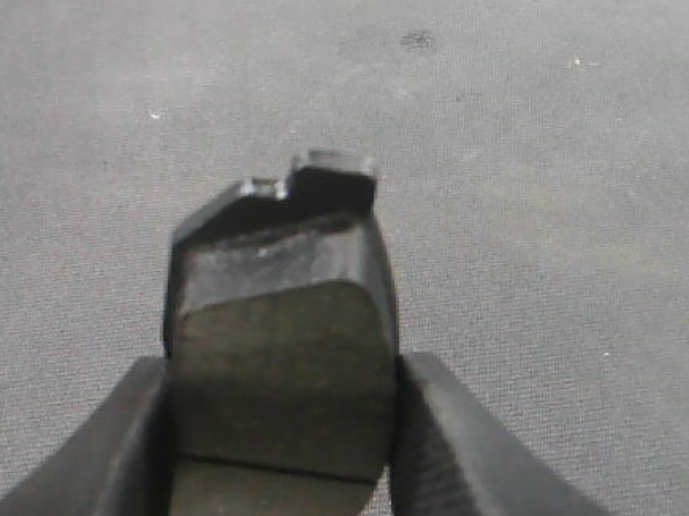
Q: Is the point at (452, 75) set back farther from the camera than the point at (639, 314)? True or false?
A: True.
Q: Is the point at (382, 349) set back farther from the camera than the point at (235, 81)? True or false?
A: False.
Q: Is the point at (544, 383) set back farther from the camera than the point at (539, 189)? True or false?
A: False.
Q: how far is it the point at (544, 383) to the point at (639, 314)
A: About 6.4 cm.
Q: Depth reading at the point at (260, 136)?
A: Roughly 45.5 cm.
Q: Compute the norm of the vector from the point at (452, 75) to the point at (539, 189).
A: Estimated: 10.5 cm.
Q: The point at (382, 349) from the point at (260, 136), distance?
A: That's roughly 36.0 cm.
